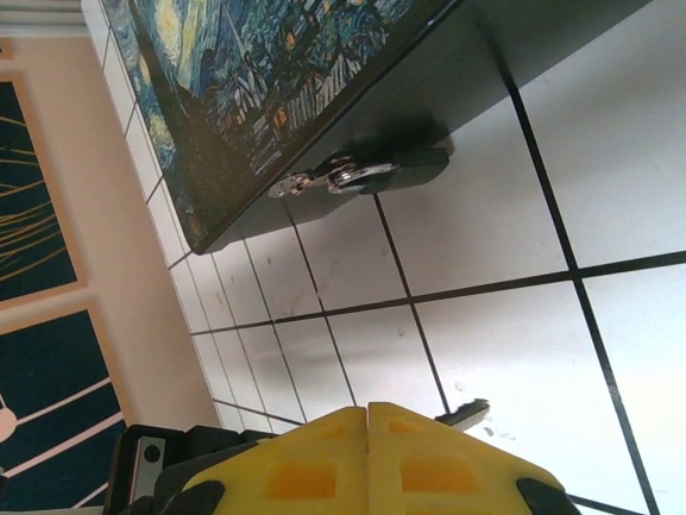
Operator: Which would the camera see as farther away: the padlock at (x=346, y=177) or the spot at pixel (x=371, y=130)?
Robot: the padlock at (x=346, y=177)
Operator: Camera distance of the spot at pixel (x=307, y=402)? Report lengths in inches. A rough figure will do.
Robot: 16 in
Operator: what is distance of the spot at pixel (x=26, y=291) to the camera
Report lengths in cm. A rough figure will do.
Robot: 66 cm
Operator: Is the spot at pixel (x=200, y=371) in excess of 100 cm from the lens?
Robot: nope
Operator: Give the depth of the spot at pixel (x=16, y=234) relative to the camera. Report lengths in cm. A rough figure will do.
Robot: 66 cm
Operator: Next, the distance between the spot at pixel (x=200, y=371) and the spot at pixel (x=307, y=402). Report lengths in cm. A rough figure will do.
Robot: 38 cm
